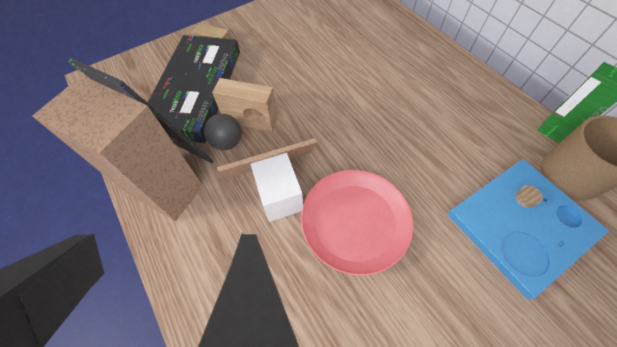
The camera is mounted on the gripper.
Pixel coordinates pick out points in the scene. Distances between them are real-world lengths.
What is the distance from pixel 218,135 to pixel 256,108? 0.07m.
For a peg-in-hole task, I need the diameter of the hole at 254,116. 0.03m.
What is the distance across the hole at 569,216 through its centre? 0.03m.
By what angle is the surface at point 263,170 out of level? 0°.
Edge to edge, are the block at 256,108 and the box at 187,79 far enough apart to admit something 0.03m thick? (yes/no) No.
